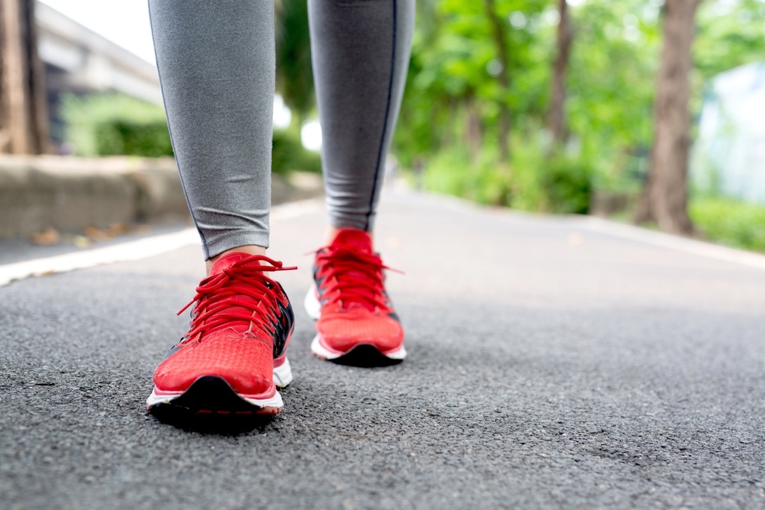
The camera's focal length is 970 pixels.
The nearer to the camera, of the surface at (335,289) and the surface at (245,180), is the surface at (245,180).
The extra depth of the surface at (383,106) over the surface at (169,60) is 9 in.
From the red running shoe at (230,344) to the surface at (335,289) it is 9 in.
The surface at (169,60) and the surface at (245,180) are 4 in apart.
